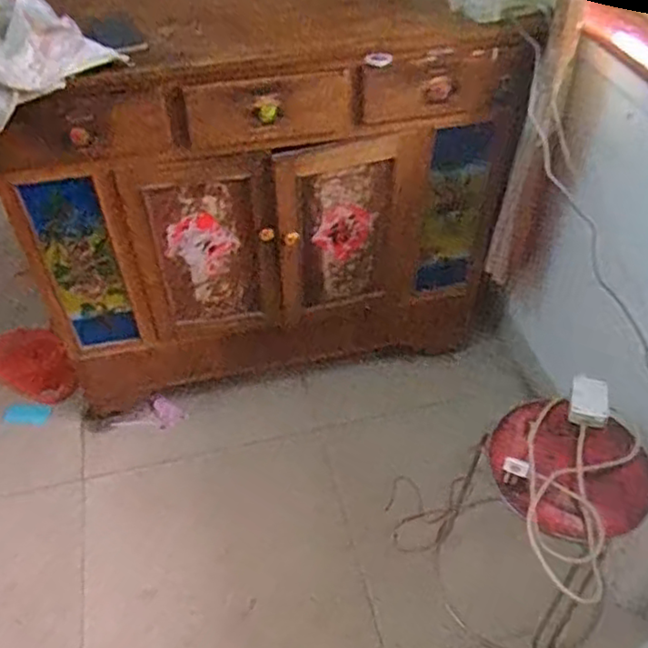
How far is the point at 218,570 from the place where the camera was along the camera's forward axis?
59.35 inches

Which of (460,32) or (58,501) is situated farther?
(58,501)

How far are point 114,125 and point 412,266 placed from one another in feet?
2.517

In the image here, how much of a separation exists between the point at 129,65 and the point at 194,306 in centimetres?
61.6

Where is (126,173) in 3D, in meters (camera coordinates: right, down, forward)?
(-0.382, -0.292, 1.275)

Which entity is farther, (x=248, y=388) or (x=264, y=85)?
(x=248, y=388)

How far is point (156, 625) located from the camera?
1449 millimetres

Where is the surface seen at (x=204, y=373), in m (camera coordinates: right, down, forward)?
(-0.319, 0.132, 1.759)

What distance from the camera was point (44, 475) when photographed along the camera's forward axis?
170.9cm

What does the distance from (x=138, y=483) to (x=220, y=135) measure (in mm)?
953

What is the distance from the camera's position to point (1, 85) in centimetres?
106.2

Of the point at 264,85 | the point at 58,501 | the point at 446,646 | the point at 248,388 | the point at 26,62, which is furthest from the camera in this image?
the point at 248,388

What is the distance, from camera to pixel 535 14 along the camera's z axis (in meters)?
1.218

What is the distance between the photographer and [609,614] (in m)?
1.326

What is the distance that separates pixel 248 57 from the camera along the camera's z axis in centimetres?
114.7

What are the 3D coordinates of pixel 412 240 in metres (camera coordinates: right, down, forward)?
(0.209, -0.198, 1.563)

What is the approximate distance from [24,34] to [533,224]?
110.8 centimetres

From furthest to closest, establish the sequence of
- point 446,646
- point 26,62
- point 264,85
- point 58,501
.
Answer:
point 58,501, point 446,646, point 264,85, point 26,62

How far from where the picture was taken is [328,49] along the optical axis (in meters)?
1.193

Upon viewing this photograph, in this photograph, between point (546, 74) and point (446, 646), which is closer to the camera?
point (546, 74)

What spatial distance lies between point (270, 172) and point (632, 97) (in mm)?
694

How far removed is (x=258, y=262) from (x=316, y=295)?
189 millimetres

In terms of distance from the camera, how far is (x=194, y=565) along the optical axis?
1.523m
